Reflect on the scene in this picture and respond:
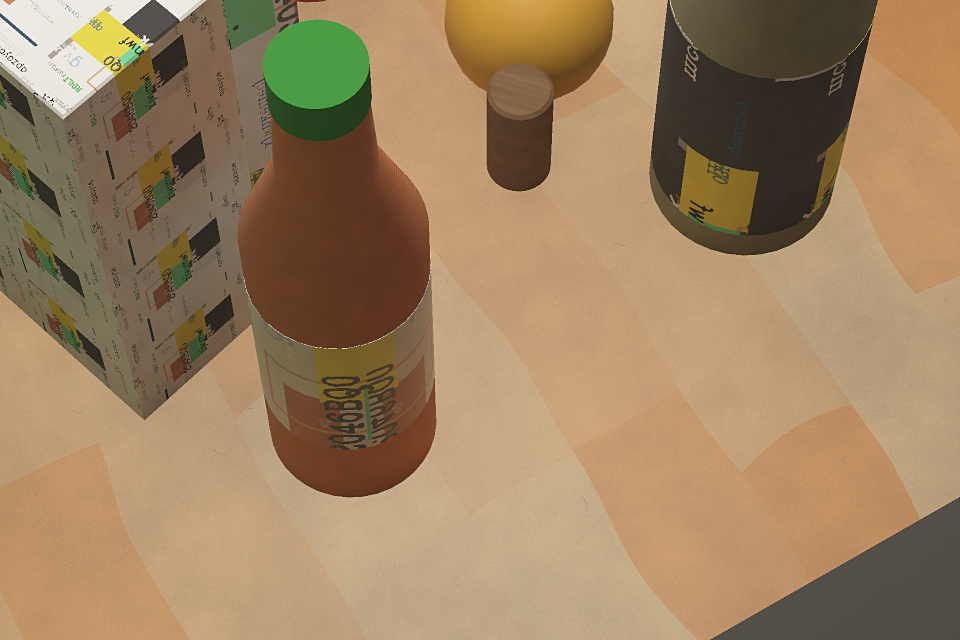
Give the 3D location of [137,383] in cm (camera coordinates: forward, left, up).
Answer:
(89.6, 12.0, -2.2)

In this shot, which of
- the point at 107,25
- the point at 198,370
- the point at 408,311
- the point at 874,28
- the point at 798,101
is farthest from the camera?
the point at 874,28

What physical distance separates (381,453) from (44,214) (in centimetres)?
14.4

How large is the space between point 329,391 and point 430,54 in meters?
0.208

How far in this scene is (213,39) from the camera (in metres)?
0.781

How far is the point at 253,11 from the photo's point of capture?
33.92 inches

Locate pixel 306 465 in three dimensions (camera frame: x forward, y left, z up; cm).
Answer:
(89.3, 6.1, -5.1)

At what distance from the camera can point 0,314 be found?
94.2 centimetres

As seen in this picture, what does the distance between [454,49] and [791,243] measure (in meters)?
0.145

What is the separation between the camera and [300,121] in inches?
28.23

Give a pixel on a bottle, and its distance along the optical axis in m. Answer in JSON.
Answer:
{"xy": [337, 275], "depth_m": 0.775}

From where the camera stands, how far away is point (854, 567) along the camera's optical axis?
1.278 feet

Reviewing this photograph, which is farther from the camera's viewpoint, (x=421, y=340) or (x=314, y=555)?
(x=314, y=555)

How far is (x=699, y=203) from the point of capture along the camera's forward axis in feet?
3.053

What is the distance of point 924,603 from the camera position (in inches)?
15.23

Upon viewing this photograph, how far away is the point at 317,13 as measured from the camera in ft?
3.295

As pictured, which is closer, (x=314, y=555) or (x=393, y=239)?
(x=393, y=239)

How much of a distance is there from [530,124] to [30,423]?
21.0 centimetres
